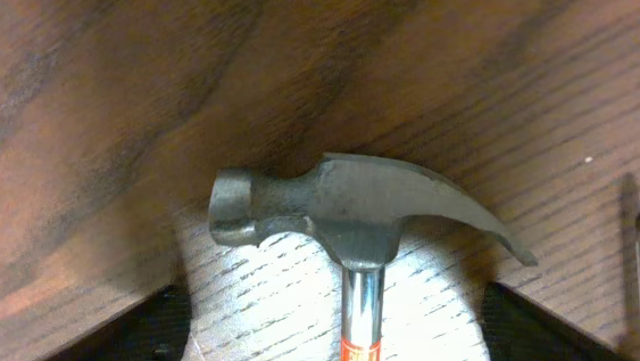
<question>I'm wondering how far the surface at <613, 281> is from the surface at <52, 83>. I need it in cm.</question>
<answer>14.0 cm</answer>
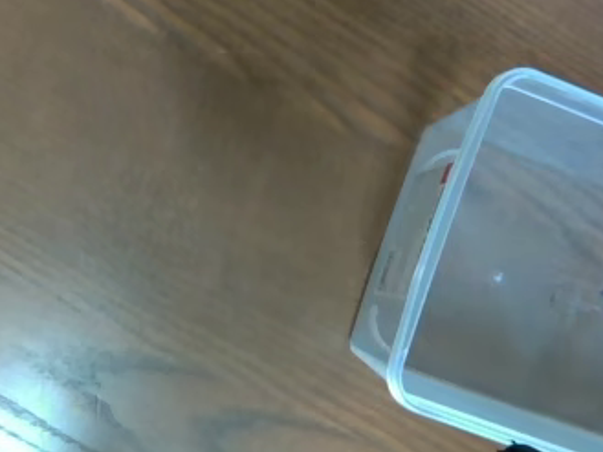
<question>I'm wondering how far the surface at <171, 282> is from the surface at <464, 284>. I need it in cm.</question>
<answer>19.9 cm</answer>
